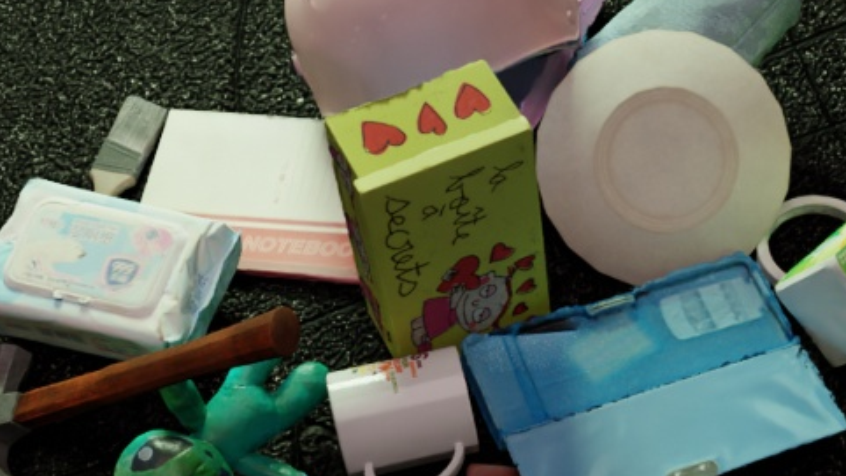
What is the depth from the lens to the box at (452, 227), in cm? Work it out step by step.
Edges: (427, 82), (486, 334)
True size across the line of sight ≈ 17.6 cm
Size in the image = sqrt((486 - 427)^2 + (334 - 82)^2) = 259 px
Focal length ≈ 1610 px
Distance = focal length * true size / size in the image = 1610 * 17.6 / 259 = 109.4 cm
